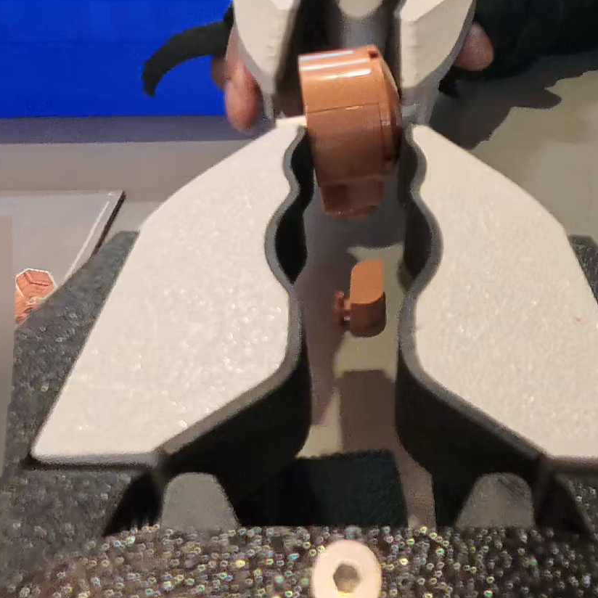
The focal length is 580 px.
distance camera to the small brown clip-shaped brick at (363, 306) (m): 0.225
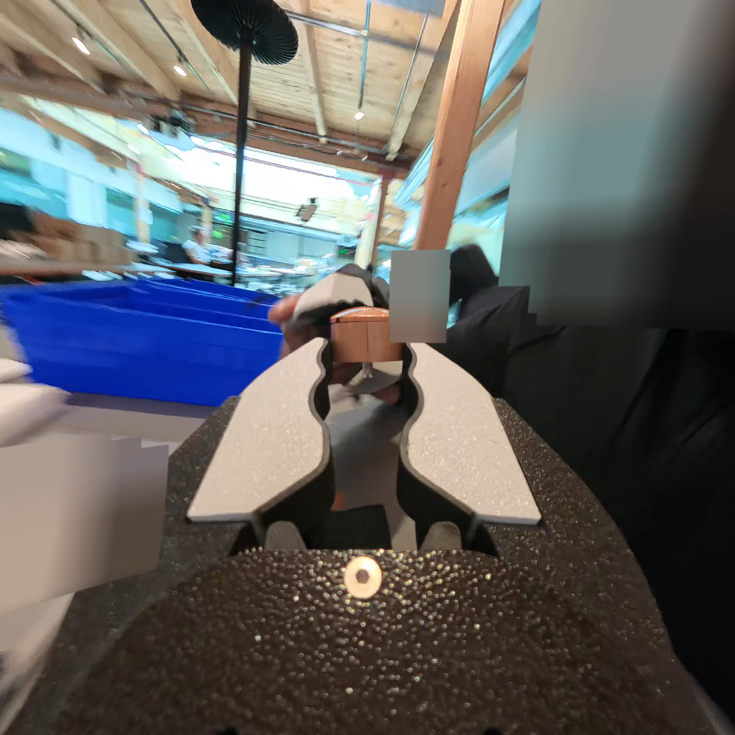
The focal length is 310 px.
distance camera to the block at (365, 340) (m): 0.126
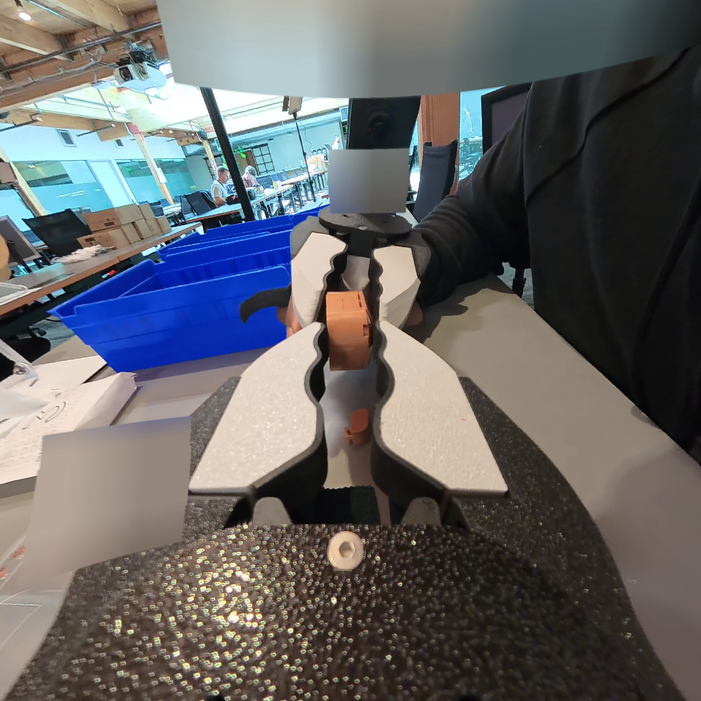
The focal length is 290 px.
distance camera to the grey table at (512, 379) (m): 0.256
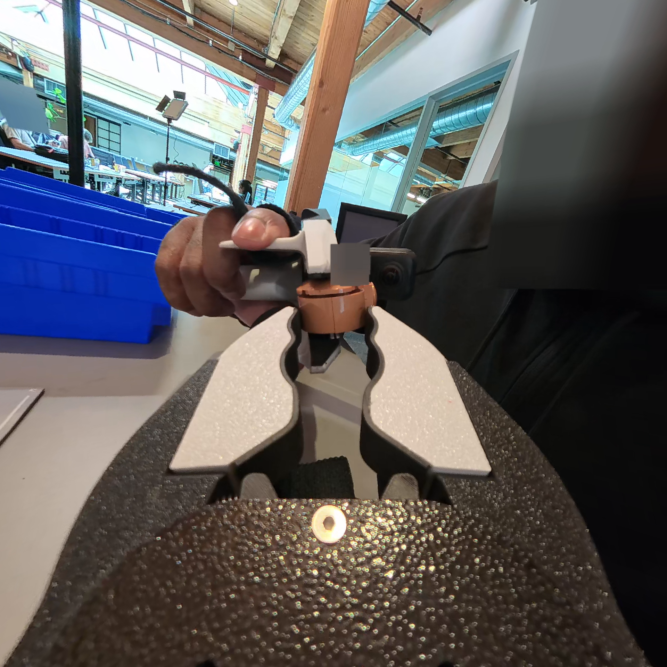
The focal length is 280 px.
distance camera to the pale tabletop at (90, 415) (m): 0.203
